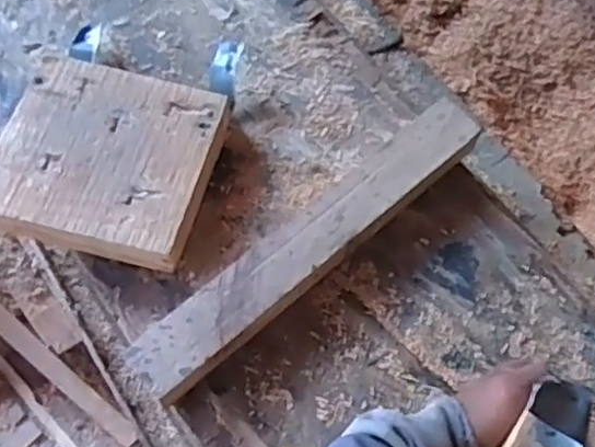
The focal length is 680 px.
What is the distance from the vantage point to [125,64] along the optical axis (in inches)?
32.13

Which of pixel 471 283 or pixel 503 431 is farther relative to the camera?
pixel 471 283

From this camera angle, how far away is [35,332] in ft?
4.25

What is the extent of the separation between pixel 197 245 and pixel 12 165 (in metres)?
0.20

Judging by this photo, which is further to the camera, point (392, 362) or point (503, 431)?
point (392, 362)

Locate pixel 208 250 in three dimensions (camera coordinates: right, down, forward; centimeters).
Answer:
(-9.1, 2.9, 70.5)

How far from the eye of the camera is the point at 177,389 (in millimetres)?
598

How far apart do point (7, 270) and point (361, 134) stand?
0.84m

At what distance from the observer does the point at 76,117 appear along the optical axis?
73.2 centimetres

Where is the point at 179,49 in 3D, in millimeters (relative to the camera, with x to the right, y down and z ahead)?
(-137, -200, 834)

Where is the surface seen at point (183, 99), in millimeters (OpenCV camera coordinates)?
(-119, -128, 741)

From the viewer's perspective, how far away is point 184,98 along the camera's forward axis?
2.434 ft

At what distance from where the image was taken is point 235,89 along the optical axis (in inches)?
31.27

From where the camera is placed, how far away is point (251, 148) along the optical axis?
763 millimetres

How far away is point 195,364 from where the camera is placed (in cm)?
60.1

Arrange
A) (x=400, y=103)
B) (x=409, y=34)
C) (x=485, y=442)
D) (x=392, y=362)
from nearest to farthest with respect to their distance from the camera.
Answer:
(x=485, y=442), (x=392, y=362), (x=400, y=103), (x=409, y=34)

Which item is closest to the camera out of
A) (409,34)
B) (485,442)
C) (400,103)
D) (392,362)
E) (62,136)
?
(485,442)

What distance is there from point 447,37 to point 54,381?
954mm

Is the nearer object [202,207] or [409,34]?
[202,207]

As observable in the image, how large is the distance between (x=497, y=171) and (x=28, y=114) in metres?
0.52

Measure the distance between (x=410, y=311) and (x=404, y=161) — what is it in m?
0.15

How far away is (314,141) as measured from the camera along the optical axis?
0.77m
